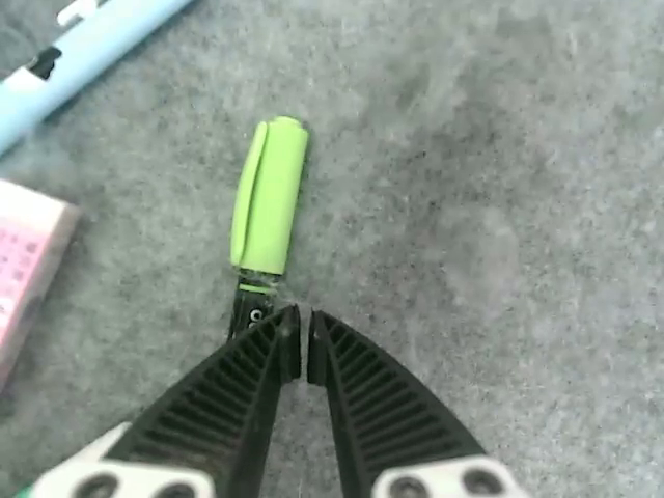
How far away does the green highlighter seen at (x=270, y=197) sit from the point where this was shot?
roughly 11.9 centimeters
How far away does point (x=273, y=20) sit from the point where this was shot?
roughly 12.9 centimeters
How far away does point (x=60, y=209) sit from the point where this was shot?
roughly 10.3 centimeters
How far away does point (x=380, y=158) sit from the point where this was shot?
roughly 13.7 centimeters
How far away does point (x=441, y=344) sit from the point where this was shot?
roughly 14.3 centimeters
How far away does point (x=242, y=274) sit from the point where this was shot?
roughly 12.4 centimeters
